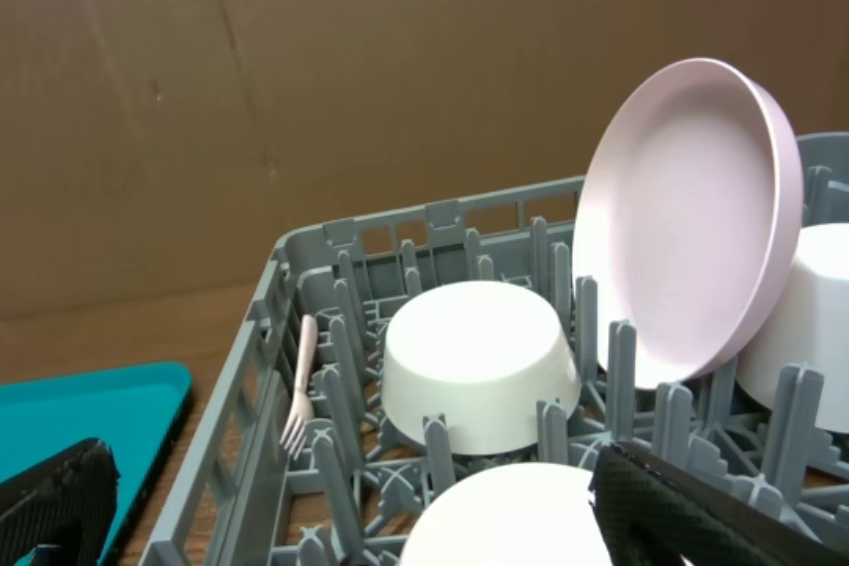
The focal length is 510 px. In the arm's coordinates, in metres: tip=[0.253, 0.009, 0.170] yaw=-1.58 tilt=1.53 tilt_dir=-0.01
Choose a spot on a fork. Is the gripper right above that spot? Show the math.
Fork: pixel (301, 414)
Going straight down, the gripper lands: below the image
Error right in the image ≈ -0.069 m
Error up in the image ≈ 0.202 m
Image right, in the arm's axes = (cos(yaw), sin(yaw)) = (cos(-1.58), sin(-1.58)) = (-0.009, -1.000)
Image up, in the arm's axes = (-sin(yaw), cos(yaw)) = (1.000, -0.009)
Move = error right × image right + error up × image up = -0.069 × (-0.009, -1.000) + 0.202 × (1.000, -0.009) = (0.203, 0.067) m
New position = tip + move = (0.253, 0.009) + (0.203, 0.067) = (0.456, 0.076) m
Distance to move = √(0.203² + 0.067²) = 0.214 m
Lined up (within 0.02 m)? 0.214 ≥ 0.02, so no
